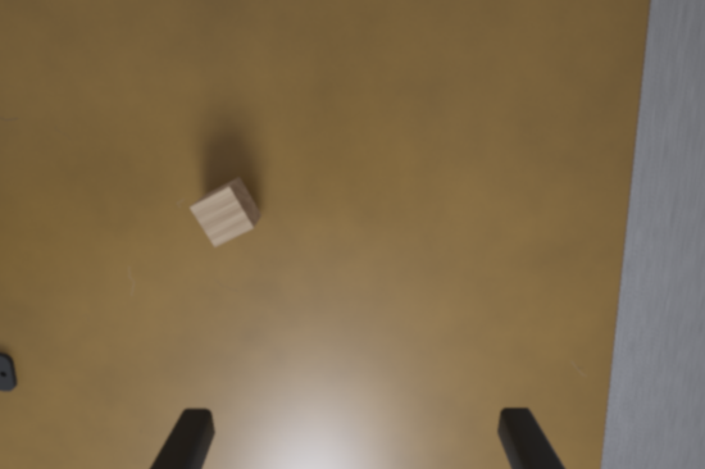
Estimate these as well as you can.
Input: How far up or down in the gripper frame must the TCP shift to be aligned with the block at (226, 212)? No need to be exact.
Output: 4 centimetres up
Input: What left-right and up-down translation of the end effector aligns it with the spot at pixel (539, 65), leaving depth alone? No need to be exact.
Output: 8 centimetres to the right, 10 centimetres up
Input: What's the forward offset of the block at (226, 212) from the fingertips along the tool axis? No need to be exact.
Output: 10 centimetres
